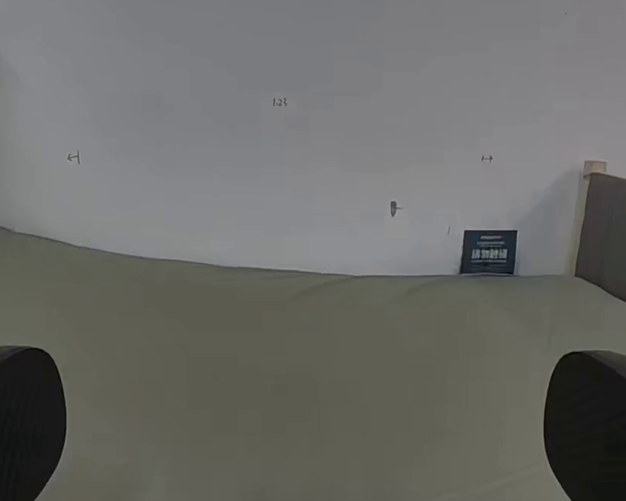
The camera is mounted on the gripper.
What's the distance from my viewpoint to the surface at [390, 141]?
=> 115.1 cm
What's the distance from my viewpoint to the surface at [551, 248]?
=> 124.1 cm
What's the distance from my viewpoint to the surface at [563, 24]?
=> 103.5 cm
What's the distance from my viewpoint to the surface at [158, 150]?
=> 116.6 cm
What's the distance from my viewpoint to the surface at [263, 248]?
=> 124.1 cm
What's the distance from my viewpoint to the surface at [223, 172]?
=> 118.1 cm
